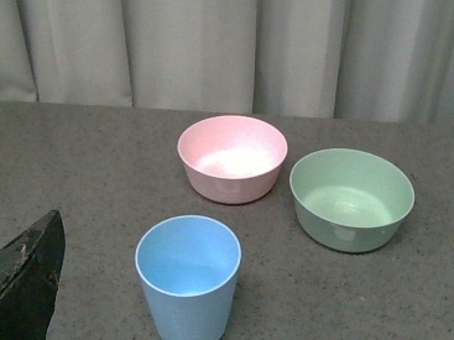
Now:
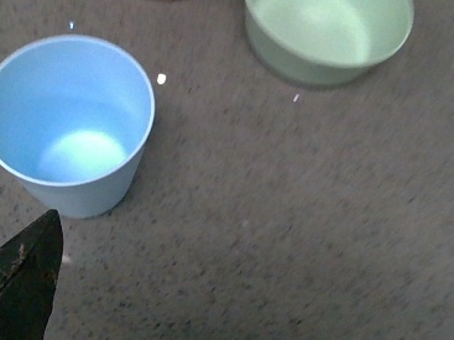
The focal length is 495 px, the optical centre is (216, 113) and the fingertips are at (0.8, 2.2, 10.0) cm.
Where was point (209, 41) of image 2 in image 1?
[272, 229]
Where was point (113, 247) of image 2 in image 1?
out of view
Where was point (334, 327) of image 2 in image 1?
out of view
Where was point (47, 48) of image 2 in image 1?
[170, 224]
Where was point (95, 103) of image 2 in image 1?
[196, 265]
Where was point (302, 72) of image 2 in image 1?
[344, 244]
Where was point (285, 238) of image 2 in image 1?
out of view
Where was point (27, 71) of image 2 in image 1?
[158, 239]
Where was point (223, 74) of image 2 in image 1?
[285, 250]
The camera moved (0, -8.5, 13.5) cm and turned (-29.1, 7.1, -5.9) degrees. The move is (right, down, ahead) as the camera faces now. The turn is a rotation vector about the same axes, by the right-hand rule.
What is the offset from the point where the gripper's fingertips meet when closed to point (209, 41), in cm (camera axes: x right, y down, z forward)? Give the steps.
Same point in image 1: (272, 229)
Lens distortion: small
With the camera's turn undone = (272, 229) rotated by (29.1, -7.1, 5.9) degrees = (210, -26)
Parallax in y = -26 − 41 = -67 px
Pixels from centre = -26 − 113 = -139 px
Depth = (focal length × move down − pixels from centre × move ahead) / parallax = (495 × (-8.5) − (-139) × 13.5) / (-67) = (-4207.5 − (-1876.5)) / (-67) = -2331 / (-67) = 34.8 cm
Right of the camera = (x − centre x) × depth / focal length = (209 − 216) × 34.8 / 495 = -0.5 cm
Down from the camera = (y − centre y) × depth / focal length = (41 − 113) × 34.8 / 495 = -5.1 cm
Offset = (right, down, depth) − fingertips = (-0.5, -5.1, 34.8) − (0.8, 2.2, 10.0) = (-1.3, -7.3, 24.8) cm
Would the fingertips close on that exact spot? no
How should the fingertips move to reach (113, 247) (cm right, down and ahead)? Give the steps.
Same point in image 1: out of view, so can't triangulate
Depth ≈ 27.4 cm
Right of the camera = (x − centre x) × depth / focal length = (113 − 216) × 27.4 / 495 = -5.7 cm
Down from the camera = (y − centre y) × depth / focal length = (247 − 113) × 27.4 / 495 = 7.4 cm
Offset = (right, down, depth) − fingertips = (-5.7, 7.4, 27.4) − (0.8, 2.2, 10.0) = (-6.5, 5.2, 17.4) cm
Would the fingertips close on that exact spot? no
